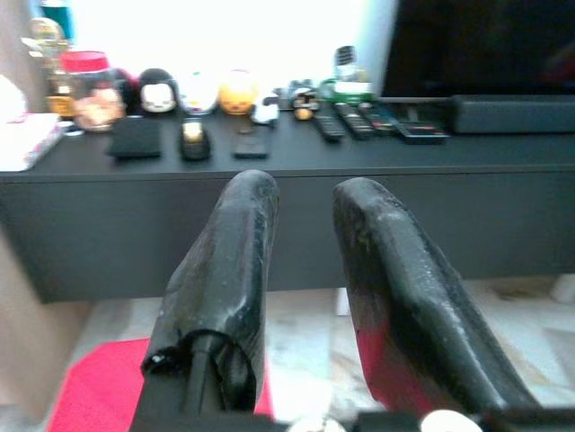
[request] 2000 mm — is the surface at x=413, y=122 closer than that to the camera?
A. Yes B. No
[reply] A
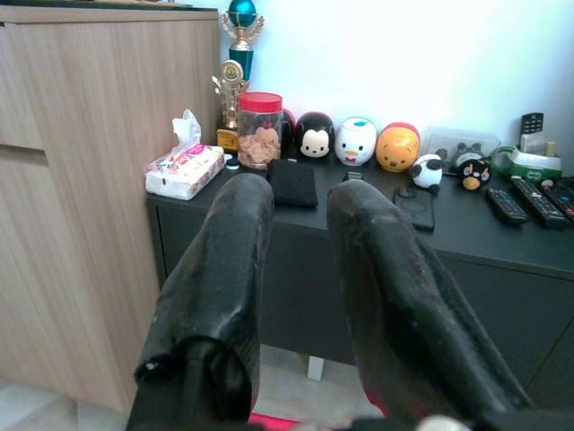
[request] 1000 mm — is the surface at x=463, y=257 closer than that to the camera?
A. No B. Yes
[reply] B
